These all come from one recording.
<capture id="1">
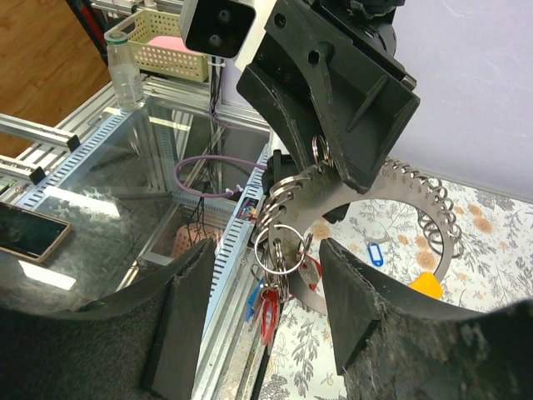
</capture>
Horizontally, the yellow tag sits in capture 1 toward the right.
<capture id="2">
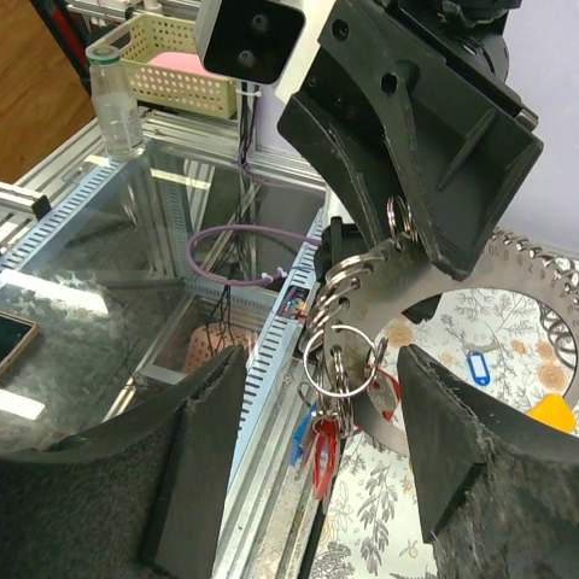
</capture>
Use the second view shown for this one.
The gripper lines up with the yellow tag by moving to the right.
